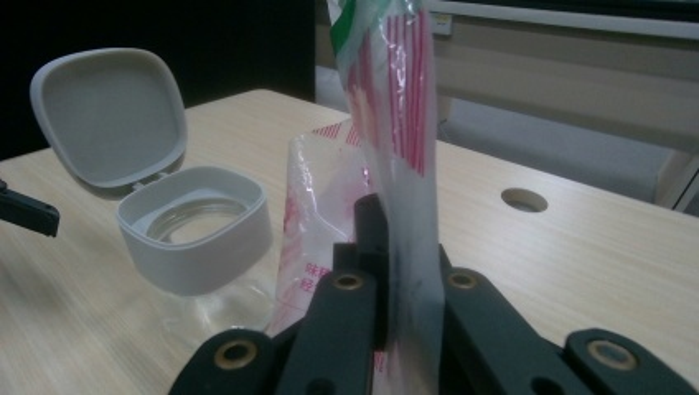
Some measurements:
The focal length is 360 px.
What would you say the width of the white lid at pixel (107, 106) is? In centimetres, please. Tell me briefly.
7.6 cm wide.
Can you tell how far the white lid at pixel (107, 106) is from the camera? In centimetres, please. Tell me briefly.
Depth: 19.9 cm.
